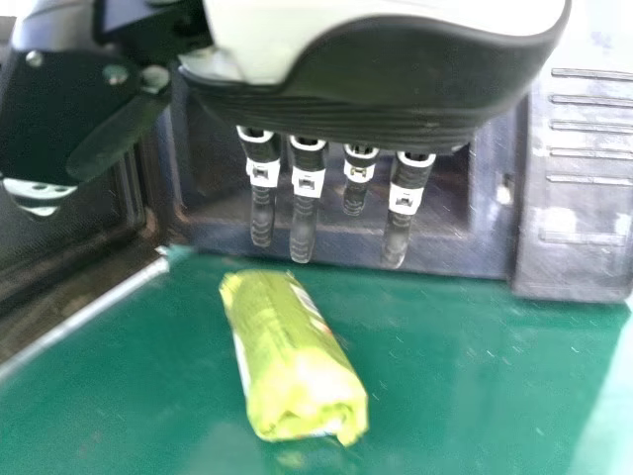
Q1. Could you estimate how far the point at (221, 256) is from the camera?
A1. Its depth is about 38.3 cm.

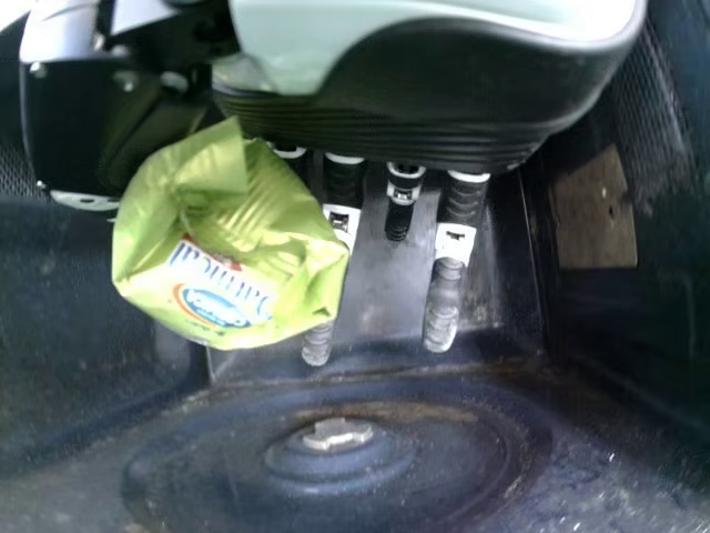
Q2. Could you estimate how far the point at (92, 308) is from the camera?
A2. Its depth is about 23.1 cm.

